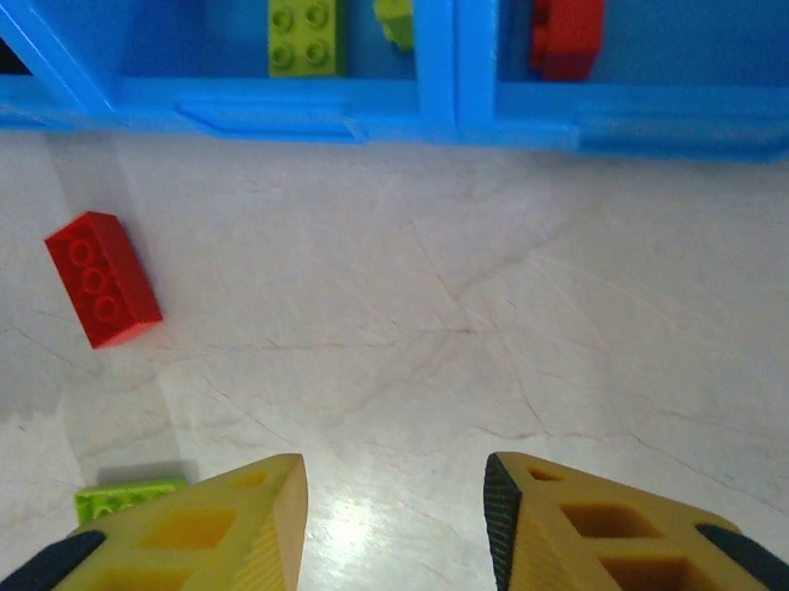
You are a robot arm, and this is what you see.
**Suppose the picture is spun 180°: on which side of the red lego near [94, 257] does the lime-green brick near [398, 33] land, left or right?**
Left.

**Once the image is turned upside down by a half-turn rotation, is the red lego near [94, 257] on the right or left of the green lego near [305, 27]?**
Right.

